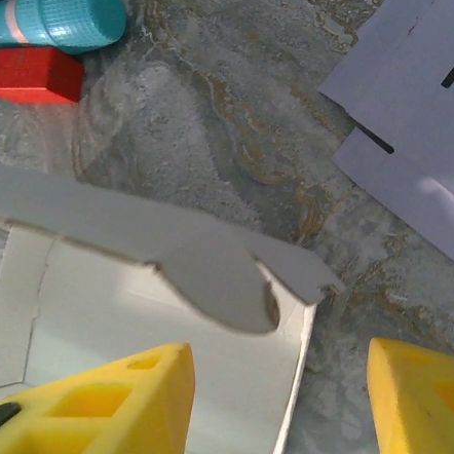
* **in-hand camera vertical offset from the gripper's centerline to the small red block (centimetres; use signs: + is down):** -3.9
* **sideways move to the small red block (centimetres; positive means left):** 16.8
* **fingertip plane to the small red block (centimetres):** 21.2
